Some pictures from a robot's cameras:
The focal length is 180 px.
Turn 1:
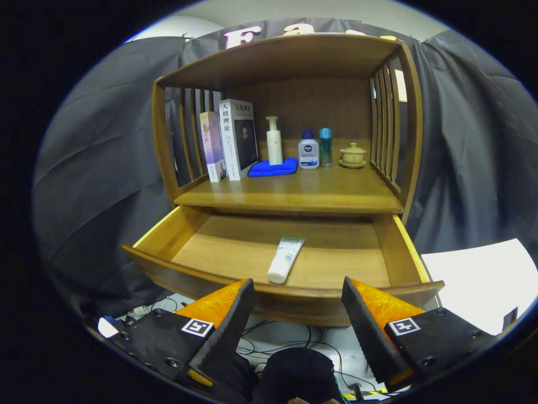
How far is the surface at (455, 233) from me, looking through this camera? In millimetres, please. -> 561
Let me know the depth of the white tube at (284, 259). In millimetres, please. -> 326
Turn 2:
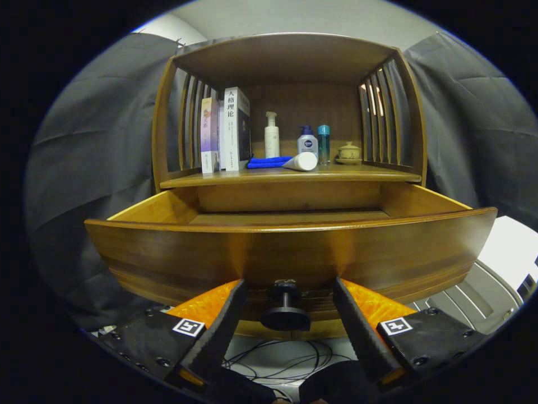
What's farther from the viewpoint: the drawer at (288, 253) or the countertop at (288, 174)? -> countertop
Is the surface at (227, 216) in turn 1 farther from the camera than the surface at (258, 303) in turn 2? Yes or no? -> Yes.
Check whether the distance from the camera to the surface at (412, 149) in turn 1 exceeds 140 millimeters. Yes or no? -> Yes.
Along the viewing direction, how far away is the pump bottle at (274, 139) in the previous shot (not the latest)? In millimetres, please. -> 533
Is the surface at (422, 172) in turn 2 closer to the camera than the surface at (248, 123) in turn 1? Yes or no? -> Yes.
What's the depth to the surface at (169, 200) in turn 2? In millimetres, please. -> 337
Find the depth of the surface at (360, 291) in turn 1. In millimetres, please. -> 101
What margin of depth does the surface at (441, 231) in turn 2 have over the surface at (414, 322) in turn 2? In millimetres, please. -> 63
